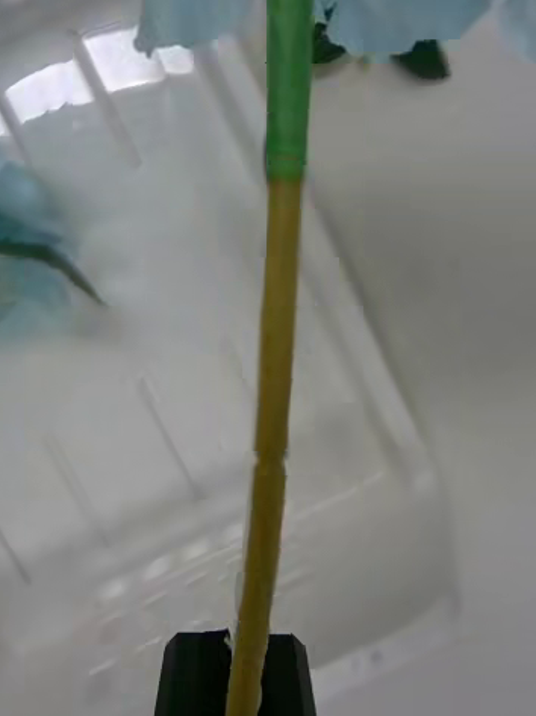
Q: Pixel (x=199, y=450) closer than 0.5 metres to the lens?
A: yes
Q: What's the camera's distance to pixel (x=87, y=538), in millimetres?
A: roughly 325 millimetres
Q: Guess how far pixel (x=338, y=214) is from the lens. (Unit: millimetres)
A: roughly 328 millimetres
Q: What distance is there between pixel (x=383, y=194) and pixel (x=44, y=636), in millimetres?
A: roughly 310 millimetres
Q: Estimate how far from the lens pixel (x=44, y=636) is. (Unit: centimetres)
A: roughly 32.6 centimetres
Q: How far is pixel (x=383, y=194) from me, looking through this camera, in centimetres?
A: roughly 32.9 centimetres
